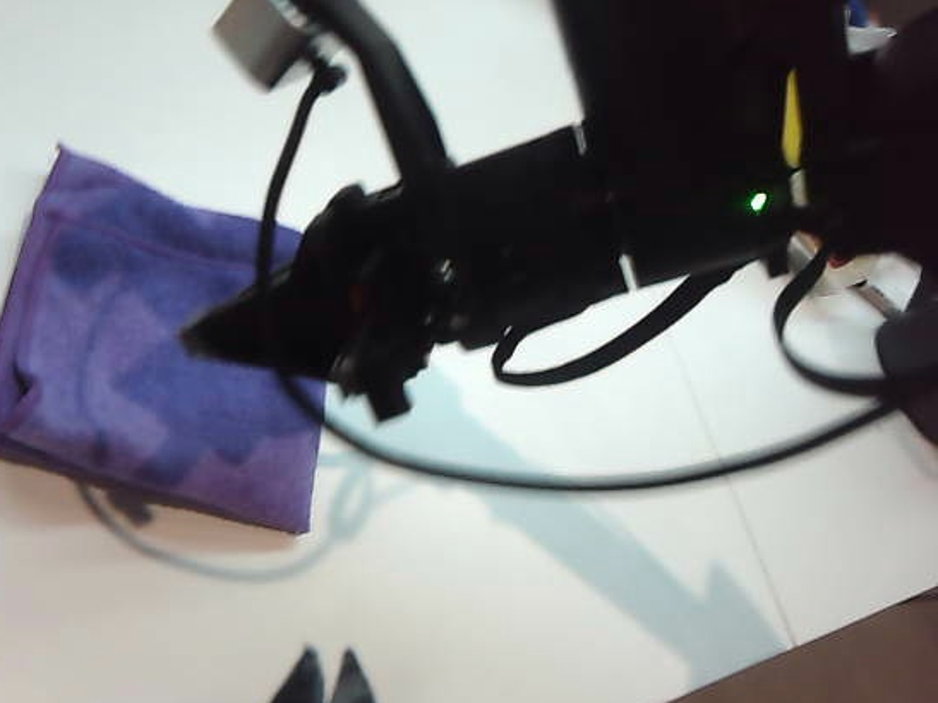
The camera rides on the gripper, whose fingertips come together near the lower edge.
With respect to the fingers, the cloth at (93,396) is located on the left.
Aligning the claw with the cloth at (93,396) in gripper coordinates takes 5 in left and 4 in down.
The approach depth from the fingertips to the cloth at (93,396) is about 8 in.
